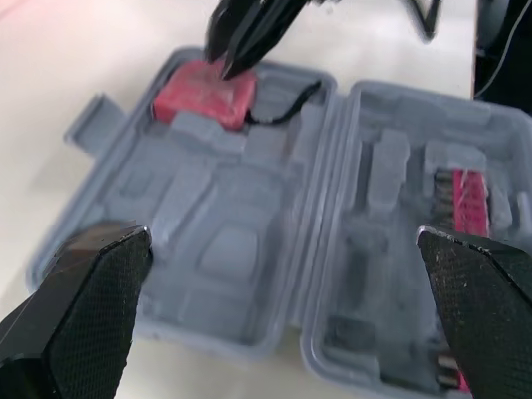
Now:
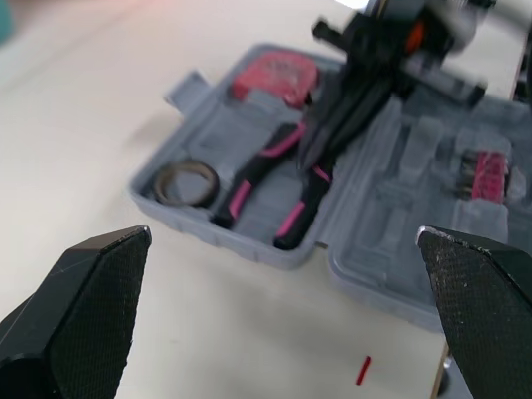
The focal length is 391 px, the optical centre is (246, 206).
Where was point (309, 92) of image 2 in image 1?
[249, 110]
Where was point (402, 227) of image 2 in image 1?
[382, 281]
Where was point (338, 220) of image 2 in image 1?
[309, 289]
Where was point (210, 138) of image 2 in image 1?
[132, 183]
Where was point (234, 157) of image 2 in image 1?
[166, 209]
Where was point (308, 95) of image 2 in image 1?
[248, 114]
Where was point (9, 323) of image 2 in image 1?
on the gripper
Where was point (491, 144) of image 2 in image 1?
[464, 159]
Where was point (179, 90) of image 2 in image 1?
[82, 123]
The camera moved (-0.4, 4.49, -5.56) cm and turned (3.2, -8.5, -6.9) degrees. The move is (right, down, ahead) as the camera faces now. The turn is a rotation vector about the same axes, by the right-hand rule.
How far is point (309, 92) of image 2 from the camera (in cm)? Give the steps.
In image 1: (249, 110)
Lens distortion: small
With the camera's turn undone = (249, 110) rotated by (-3.2, 8.5, 6.9) degrees = (317, 136)
Parallax in y = 136 - 92 = 44 px
Pixels from centre = 136 - 206 = -70 px
Depth = (focal length * move down - pixels from centre * move ahead) / parallax = (391 * 4.49 - (-70) * (-5.56)) / 44 = (1755.59 - 389.2) / 44 = 1366.39 / 44 = 31.1 cm
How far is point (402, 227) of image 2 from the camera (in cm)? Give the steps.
In image 1: (382, 281)
Lens distortion: small
With the camera's turn undone = (382, 281) rotated by (-3.2, 8.5, 6.9) degrees = (441, 330)
Parallax in y = 330 - 227 = 103 px
Pixels from centre = 330 - 206 = 124 px
Depth = (focal length * move down - pixels from centre * move ahead) / parallax = (391 * 4.49 - 124 * (-5.56)) / 103 = (1755.59 - (-689.44)) / 103 = 2445.03 / 103 = 23.7 cm
